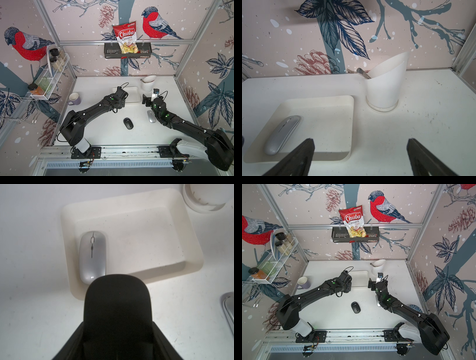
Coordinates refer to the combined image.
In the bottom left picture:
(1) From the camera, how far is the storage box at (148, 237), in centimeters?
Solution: Somewhere near 24.2 centimeters.
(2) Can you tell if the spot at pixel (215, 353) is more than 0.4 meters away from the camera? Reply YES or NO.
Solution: NO
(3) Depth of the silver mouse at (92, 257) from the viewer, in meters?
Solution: It's roughly 0.206 meters from the lens.
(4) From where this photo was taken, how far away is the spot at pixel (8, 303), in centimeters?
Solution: About 21.3 centimeters from the camera.
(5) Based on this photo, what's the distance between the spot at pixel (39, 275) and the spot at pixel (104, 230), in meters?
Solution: Estimated: 0.176 meters.
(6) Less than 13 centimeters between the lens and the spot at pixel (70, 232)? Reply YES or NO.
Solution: NO
